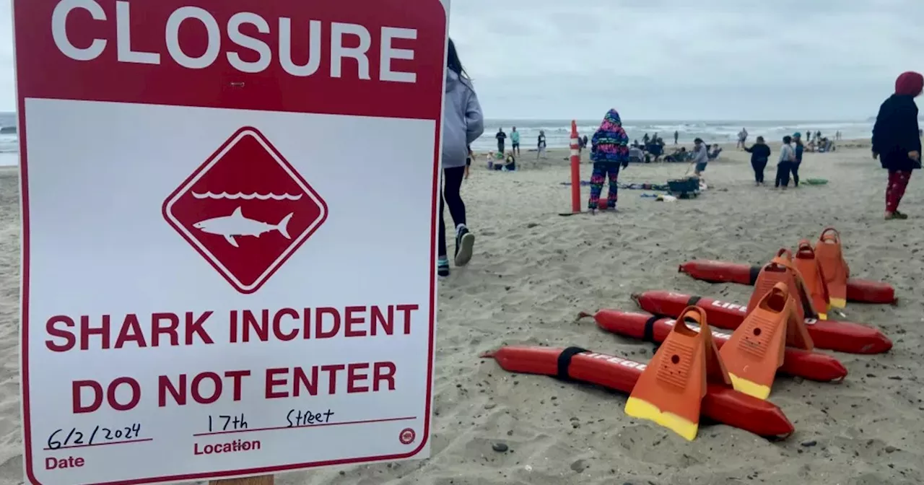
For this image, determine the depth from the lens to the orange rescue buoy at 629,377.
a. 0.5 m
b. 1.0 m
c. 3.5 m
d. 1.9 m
c
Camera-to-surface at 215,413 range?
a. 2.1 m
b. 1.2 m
a
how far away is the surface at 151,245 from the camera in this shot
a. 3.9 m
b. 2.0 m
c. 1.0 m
b
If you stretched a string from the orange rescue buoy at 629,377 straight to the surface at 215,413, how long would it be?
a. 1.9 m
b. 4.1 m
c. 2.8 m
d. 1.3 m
a
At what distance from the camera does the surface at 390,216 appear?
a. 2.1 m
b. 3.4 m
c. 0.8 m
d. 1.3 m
a
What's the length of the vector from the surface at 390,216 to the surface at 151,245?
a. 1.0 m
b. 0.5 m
b
